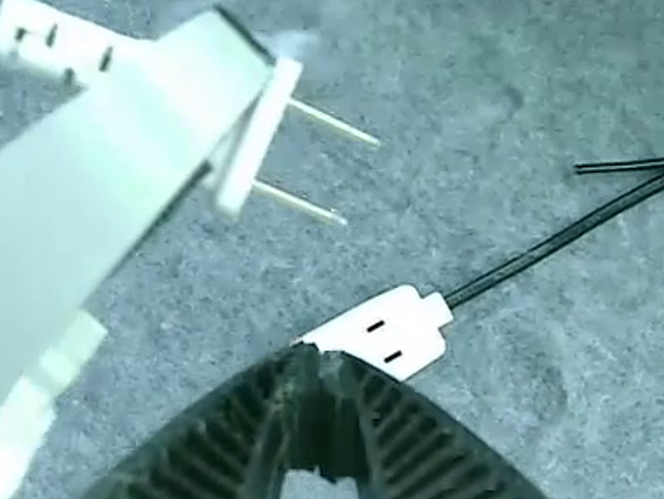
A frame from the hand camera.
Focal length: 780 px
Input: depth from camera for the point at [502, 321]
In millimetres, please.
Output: 285 millimetres
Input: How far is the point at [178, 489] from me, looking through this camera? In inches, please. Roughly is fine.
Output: 4 inches
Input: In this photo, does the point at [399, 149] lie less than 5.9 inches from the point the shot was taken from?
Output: No
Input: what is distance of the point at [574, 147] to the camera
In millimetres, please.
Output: 285 millimetres
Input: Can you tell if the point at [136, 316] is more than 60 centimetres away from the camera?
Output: No
